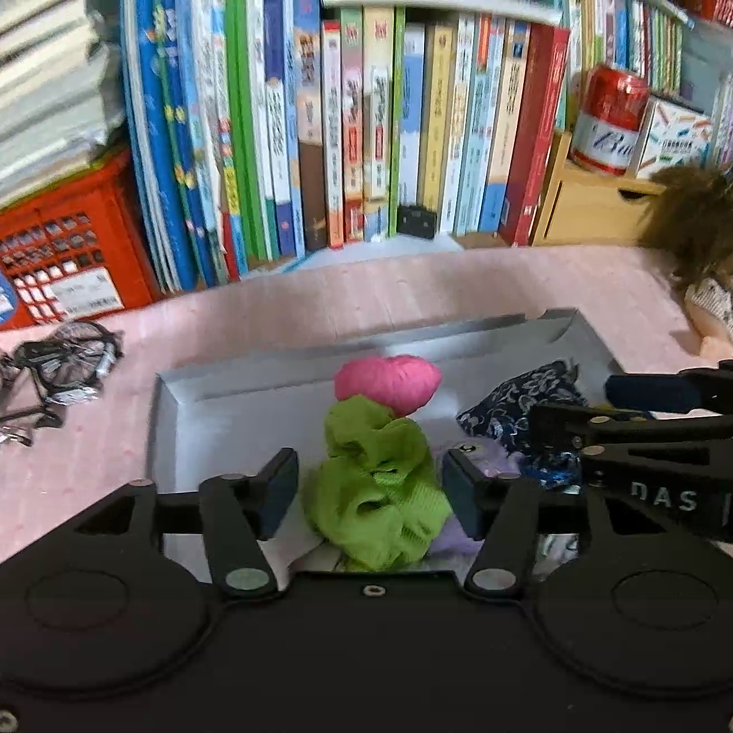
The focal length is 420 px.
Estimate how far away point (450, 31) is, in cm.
27.5
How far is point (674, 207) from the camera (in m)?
0.368
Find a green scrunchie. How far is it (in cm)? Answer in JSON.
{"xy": [374, 497], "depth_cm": 15.4}
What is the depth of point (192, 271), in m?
0.347
